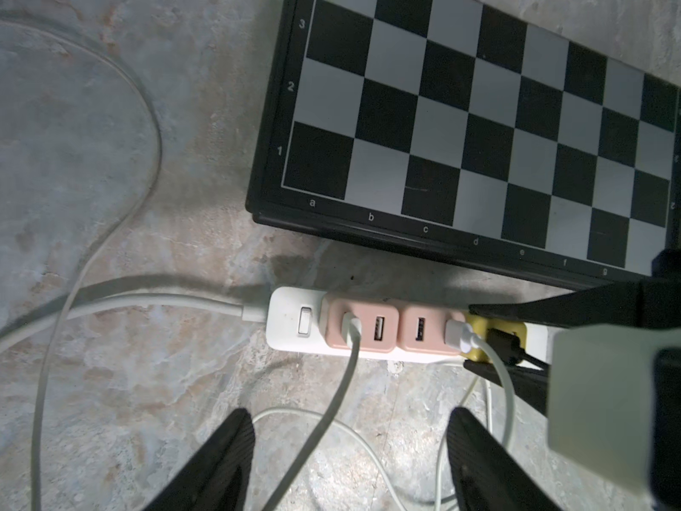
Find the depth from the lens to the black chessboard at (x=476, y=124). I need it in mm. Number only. 209
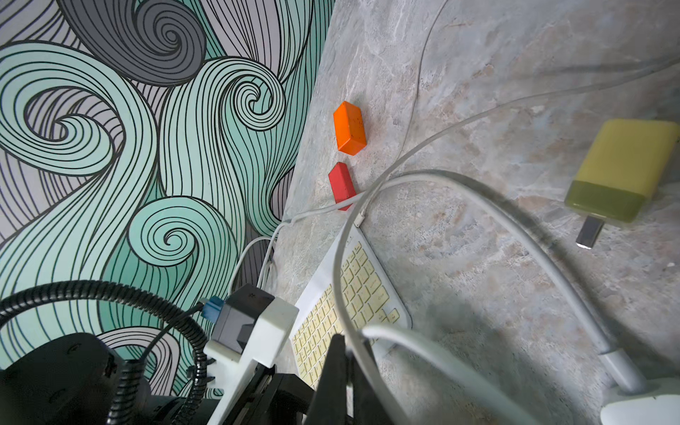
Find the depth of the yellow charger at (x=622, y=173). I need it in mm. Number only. 115
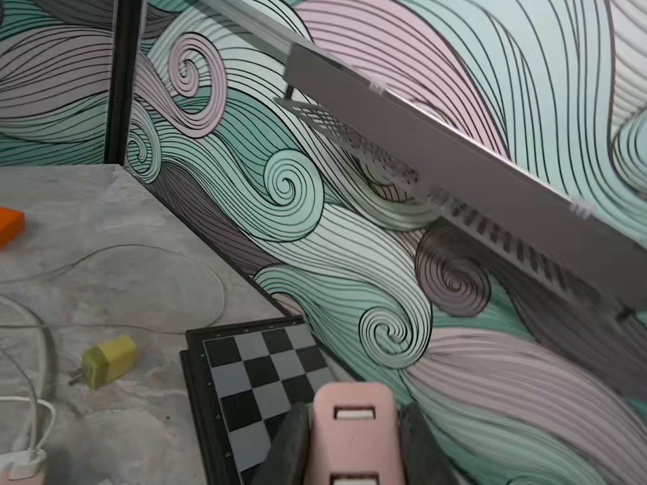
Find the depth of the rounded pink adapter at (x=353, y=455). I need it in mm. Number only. 83
